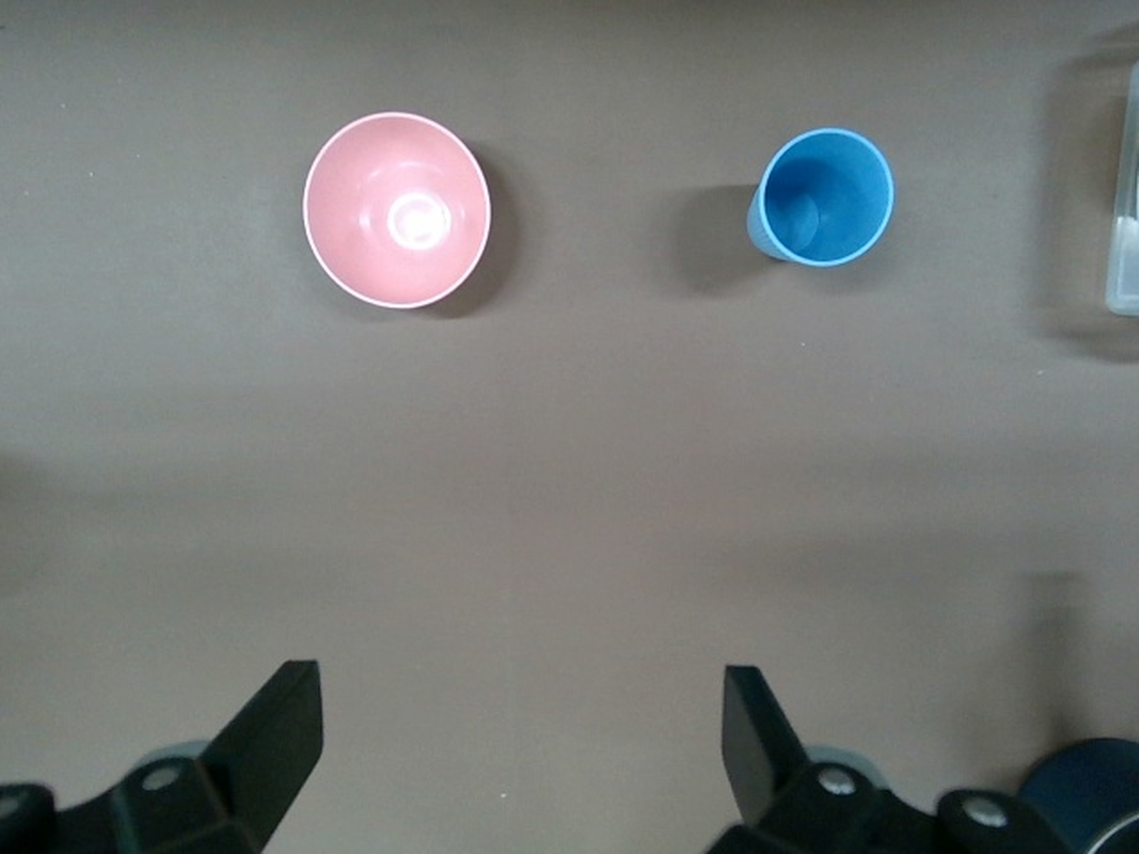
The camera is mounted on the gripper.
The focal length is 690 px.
Hey, how wide's the pink bowl (m)? No need to be exact. Tell me briefly.
=> Looks like 0.13 m.
I'm wondering how far the pink bowl seen at (x=395, y=210) is from the blue cup seen at (x=824, y=196). In m, please. No need to be exact. Tell me briefly.
=> About 0.32 m.
